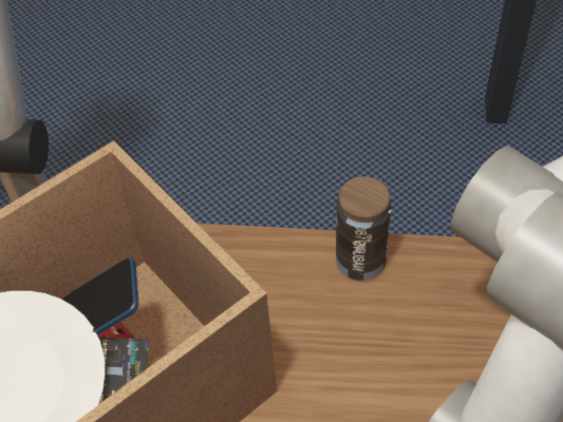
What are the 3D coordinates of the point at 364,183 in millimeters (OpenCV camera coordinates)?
(97, -33, 1028)

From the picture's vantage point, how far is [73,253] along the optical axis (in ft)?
3.38

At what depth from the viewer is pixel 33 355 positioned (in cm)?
90.8

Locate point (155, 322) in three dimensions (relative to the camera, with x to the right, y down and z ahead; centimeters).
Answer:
(-15.3, 13.6, 108.6)

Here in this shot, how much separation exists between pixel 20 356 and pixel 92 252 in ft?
0.59

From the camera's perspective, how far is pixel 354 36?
2.44 meters

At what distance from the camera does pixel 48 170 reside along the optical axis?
86.31 inches

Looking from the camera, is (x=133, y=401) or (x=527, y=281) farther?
(x=133, y=401)

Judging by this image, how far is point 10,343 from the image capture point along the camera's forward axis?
3.005 ft

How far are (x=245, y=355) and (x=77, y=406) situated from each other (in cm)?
17.1

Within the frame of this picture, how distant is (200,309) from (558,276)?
0.50 m

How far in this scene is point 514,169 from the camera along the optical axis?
842 millimetres

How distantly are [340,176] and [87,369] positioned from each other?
4.338 ft

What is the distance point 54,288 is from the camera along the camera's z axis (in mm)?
1049

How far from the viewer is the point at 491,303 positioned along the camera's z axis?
42.70 inches
